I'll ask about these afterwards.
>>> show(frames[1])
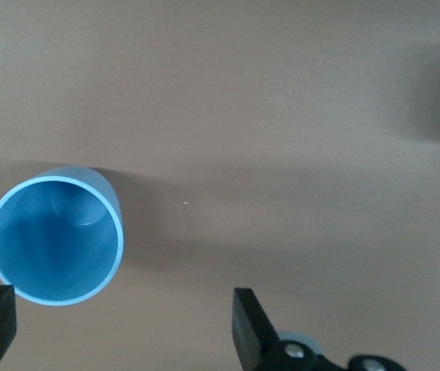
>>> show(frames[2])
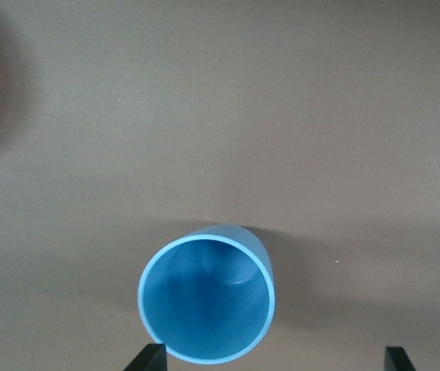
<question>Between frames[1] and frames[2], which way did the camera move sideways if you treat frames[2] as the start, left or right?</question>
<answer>right</answer>
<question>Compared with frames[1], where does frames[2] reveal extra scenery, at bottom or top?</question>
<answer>top</answer>
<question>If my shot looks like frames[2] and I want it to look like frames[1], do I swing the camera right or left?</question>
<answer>right</answer>
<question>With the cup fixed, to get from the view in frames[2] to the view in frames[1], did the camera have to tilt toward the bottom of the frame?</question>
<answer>yes</answer>
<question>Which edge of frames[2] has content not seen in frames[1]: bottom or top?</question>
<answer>top</answer>
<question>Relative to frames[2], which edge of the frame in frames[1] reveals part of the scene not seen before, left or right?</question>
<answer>right</answer>
